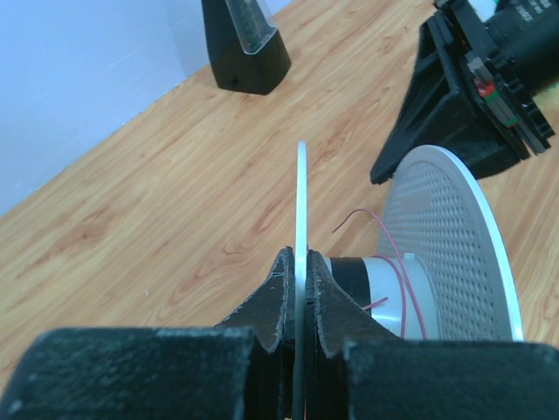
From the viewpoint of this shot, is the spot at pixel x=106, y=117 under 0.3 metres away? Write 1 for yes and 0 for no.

0

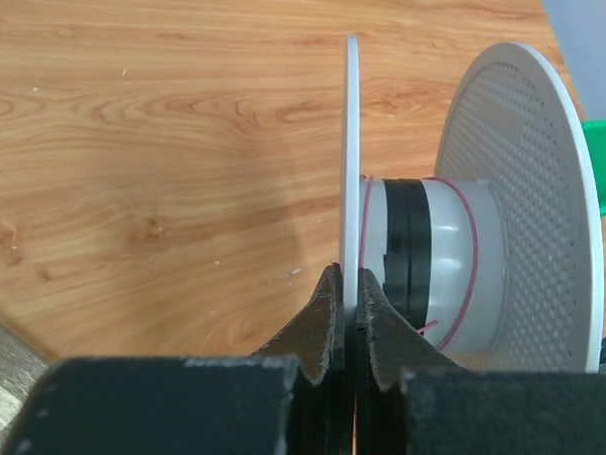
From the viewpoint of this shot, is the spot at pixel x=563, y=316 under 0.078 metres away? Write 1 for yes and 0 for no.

0

